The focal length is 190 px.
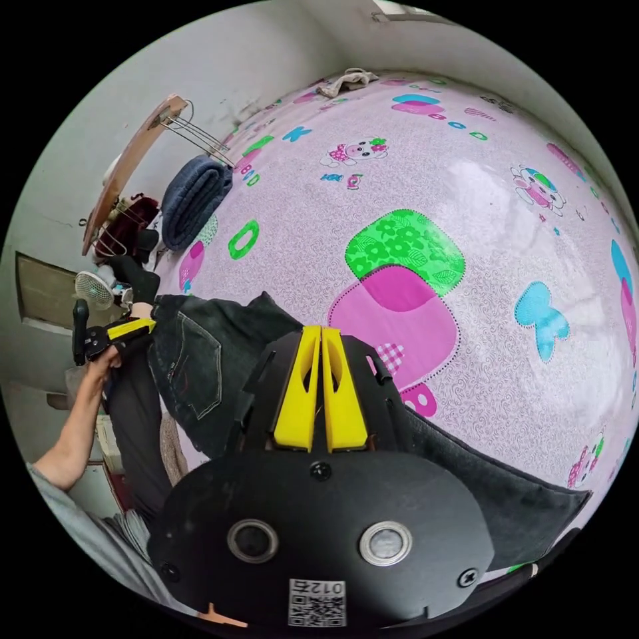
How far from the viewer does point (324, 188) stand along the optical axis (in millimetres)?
255

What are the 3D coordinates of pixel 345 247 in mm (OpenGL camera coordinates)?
(31, 98, -218)

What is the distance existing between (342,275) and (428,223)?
125 millimetres

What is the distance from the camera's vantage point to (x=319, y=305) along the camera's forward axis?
219 mm

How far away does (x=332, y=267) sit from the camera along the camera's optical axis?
220 mm

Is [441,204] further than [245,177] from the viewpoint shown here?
No

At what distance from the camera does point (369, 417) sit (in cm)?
6.6

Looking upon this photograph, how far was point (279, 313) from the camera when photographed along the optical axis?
21.4 centimetres

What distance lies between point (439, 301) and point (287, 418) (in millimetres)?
177

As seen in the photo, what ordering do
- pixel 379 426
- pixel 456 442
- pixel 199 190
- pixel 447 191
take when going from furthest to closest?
pixel 199 190
pixel 447 191
pixel 456 442
pixel 379 426

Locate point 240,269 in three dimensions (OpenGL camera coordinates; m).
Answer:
(-0.135, 0.096, -0.293)

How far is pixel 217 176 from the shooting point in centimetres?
33.1

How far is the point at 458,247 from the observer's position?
0.539ft

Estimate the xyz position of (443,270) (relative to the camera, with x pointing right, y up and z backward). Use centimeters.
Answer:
(13.0, 6.0, -16.9)

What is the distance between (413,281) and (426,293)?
0.062ft

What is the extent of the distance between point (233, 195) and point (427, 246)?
1.525 feet

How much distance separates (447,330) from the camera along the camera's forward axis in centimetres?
15.8

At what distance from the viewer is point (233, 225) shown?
0.339 m

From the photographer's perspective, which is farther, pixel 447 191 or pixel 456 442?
pixel 447 191

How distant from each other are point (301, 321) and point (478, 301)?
199 millimetres

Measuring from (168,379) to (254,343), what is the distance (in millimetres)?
249

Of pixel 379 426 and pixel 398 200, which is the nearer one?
pixel 379 426

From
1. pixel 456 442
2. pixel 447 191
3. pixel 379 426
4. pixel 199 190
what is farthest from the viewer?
pixel 199 190
